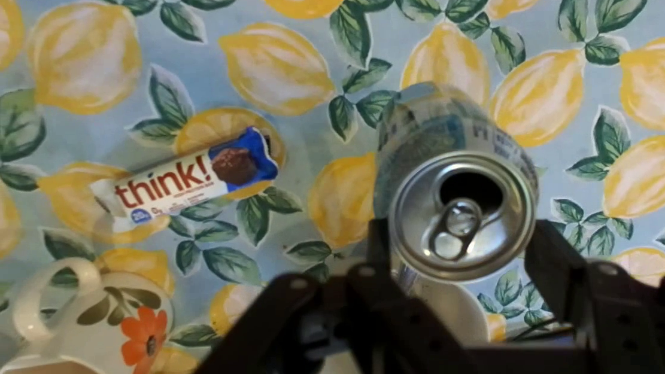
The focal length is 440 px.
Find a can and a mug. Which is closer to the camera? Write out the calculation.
Can: at (457, 179), depth ~ 16.1 cm
Mug: at (82, 362), depth ~ 28.6 cm
Depths: 16.1 < 28.6
Closer: can
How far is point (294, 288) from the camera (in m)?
0.112
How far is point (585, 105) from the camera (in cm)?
34.4
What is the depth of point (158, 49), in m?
0.308
